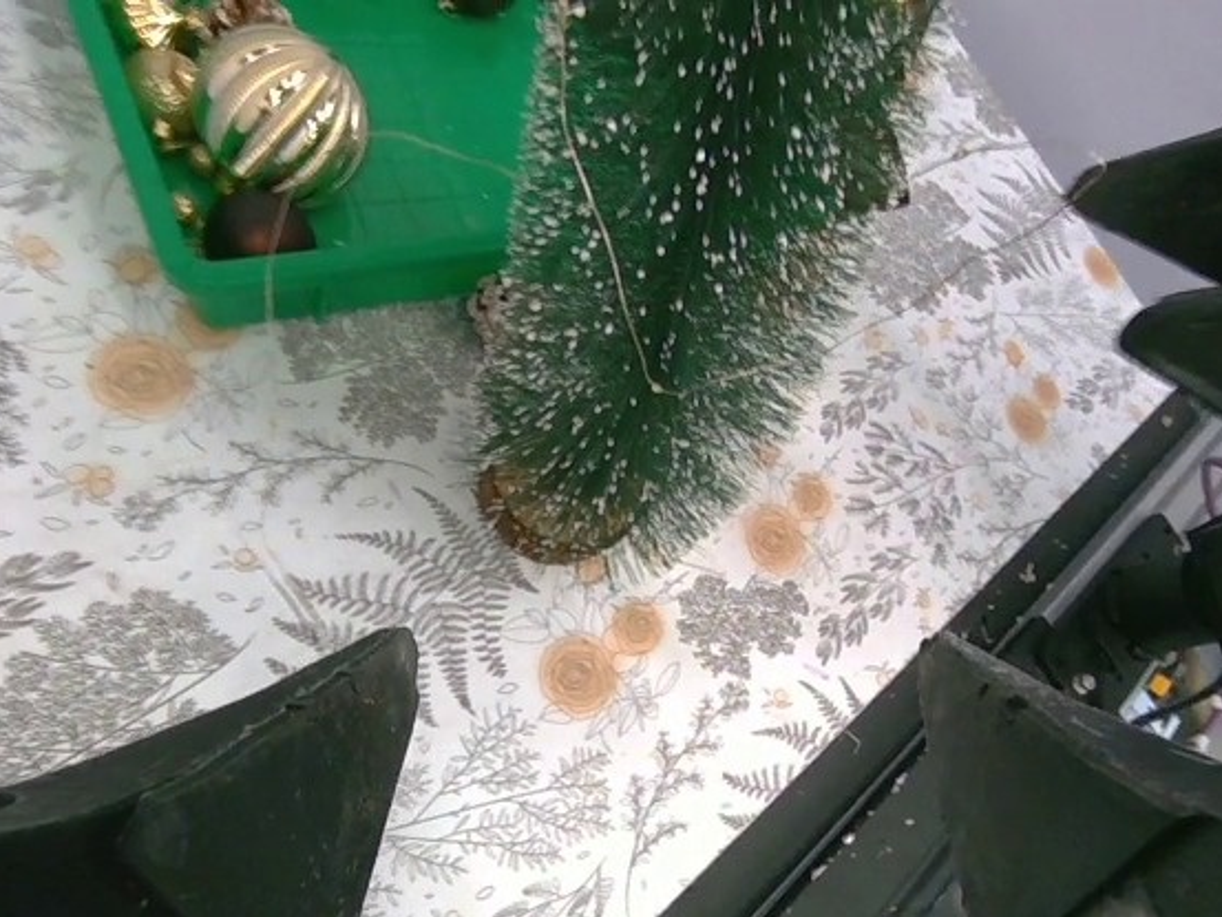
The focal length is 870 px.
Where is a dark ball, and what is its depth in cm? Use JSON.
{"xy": [239, 230], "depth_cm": 37.0}
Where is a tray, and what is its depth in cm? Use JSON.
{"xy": [407, 186], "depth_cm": 46.1}
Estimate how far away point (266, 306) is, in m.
0.388
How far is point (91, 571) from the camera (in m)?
0.344
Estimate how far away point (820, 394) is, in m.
0.553
